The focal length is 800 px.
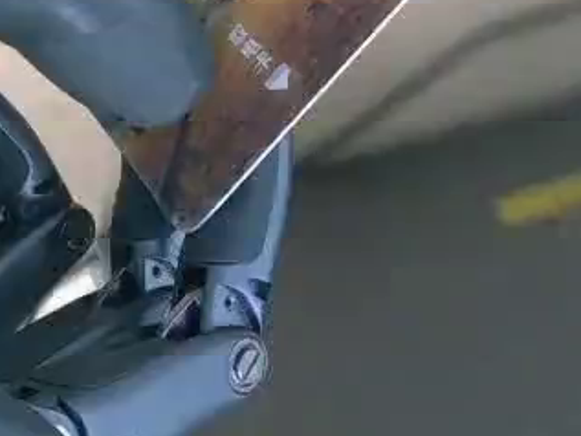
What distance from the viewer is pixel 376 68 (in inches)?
14.59

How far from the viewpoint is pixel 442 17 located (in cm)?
36.9

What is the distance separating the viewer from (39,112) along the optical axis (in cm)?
31.8

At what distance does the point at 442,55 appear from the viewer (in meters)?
0.384

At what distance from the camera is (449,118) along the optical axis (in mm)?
412

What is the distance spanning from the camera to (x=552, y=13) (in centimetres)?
39.7

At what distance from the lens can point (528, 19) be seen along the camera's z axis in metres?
0.392

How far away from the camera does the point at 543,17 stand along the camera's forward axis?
0.396 m

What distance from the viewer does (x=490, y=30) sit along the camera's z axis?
1.266 ft
